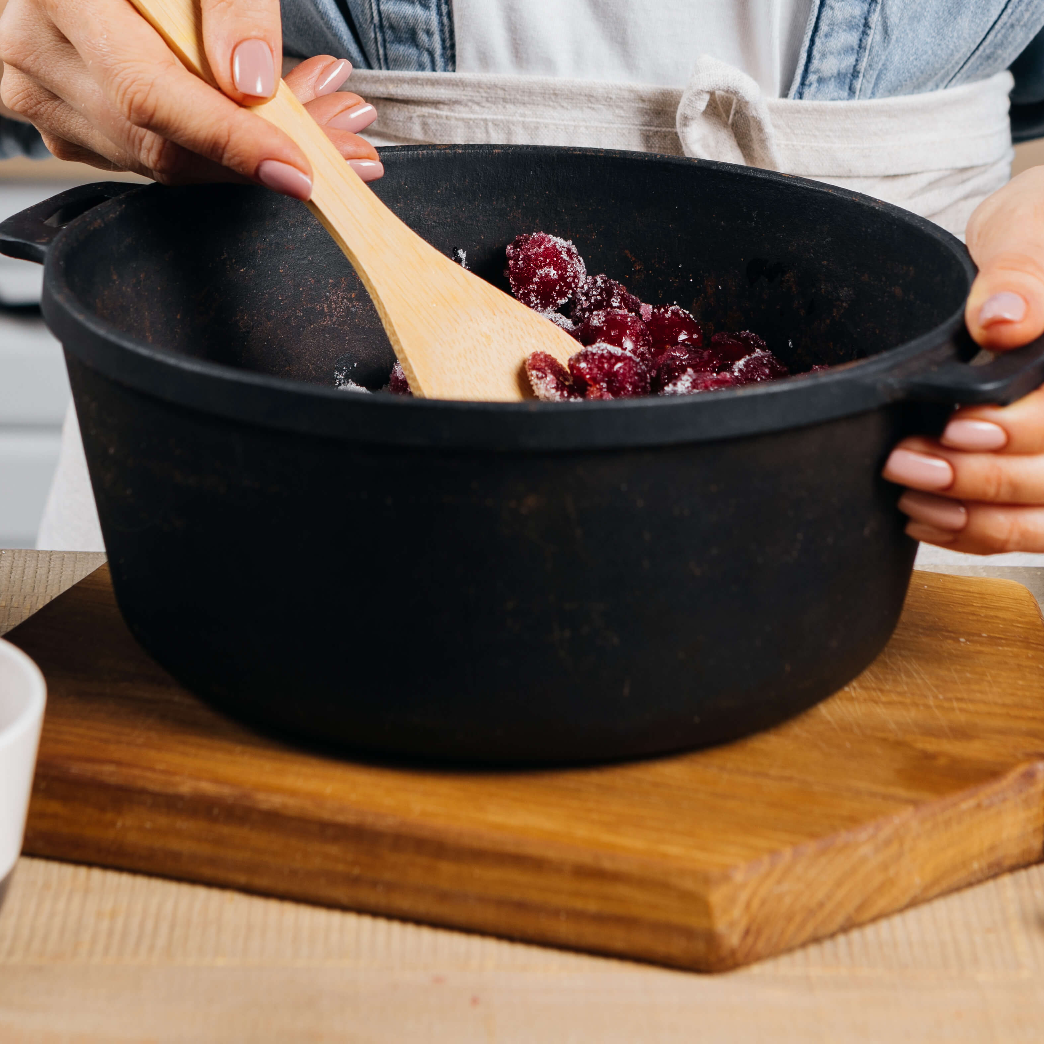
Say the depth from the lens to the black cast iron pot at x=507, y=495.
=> The depth is 696 millimetres.
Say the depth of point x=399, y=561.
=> The depth is 709 millimetres.
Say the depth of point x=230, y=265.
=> The depth is 887 millimetres.
